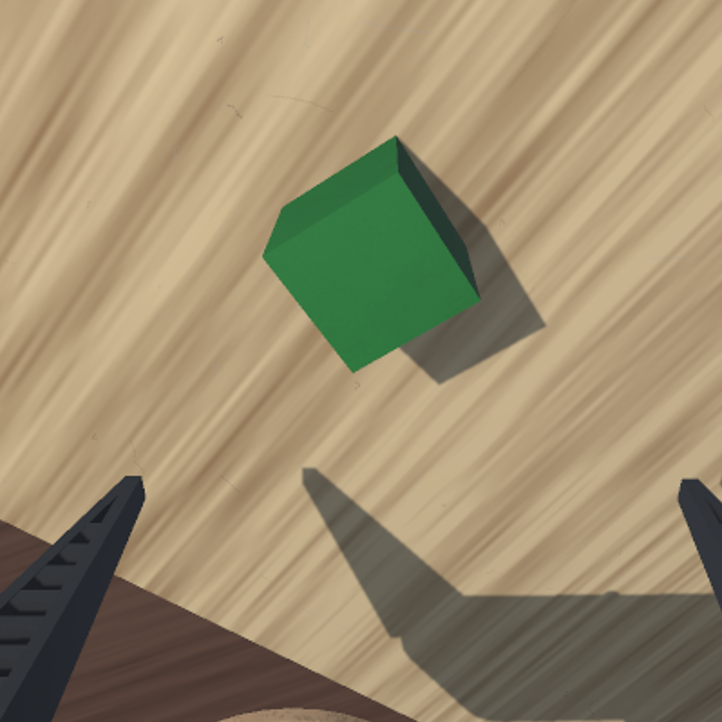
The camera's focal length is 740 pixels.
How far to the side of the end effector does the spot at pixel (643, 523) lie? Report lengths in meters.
0.064 to the right

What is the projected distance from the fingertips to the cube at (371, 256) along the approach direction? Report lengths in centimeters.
1.6

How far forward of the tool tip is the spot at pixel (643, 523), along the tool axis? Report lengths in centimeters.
4.6

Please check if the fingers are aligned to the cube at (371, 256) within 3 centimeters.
No

